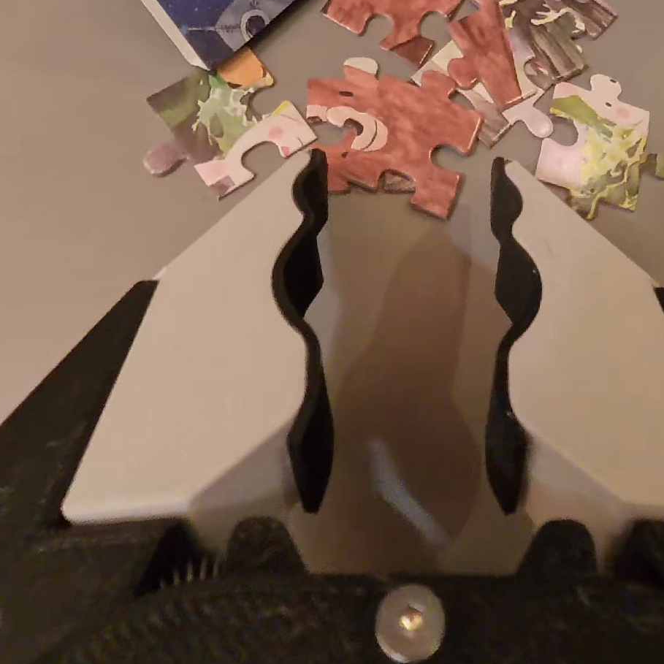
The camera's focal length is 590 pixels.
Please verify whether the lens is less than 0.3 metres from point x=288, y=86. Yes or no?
yes
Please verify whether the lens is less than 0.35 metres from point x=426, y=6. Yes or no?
yes
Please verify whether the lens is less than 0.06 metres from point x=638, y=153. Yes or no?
no
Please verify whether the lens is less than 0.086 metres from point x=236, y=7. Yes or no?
no
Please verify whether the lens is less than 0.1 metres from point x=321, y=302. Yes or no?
no
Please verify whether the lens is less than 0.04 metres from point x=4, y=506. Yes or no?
no
